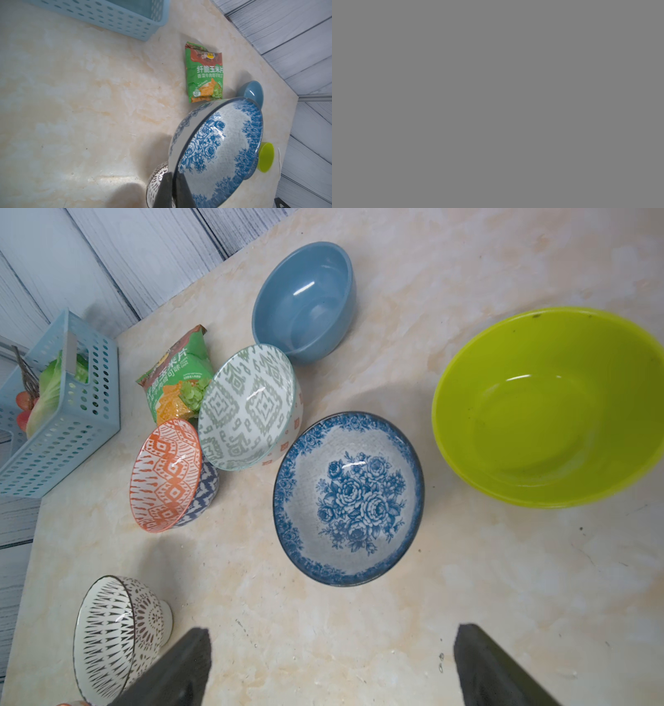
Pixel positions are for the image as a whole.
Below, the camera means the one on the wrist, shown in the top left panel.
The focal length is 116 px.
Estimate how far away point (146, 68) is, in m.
0.275
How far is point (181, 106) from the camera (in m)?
0.323
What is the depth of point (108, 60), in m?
0.240
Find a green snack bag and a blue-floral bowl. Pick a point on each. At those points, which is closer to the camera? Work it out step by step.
Green snack bag: at (205, 74), depth ≈ 30.1 cm
Blue-floral bowl: at (221, 149), depth ≈ 15.0 cm
Comparison: 15.0 < 30.1
Answer: blue-floral bowl
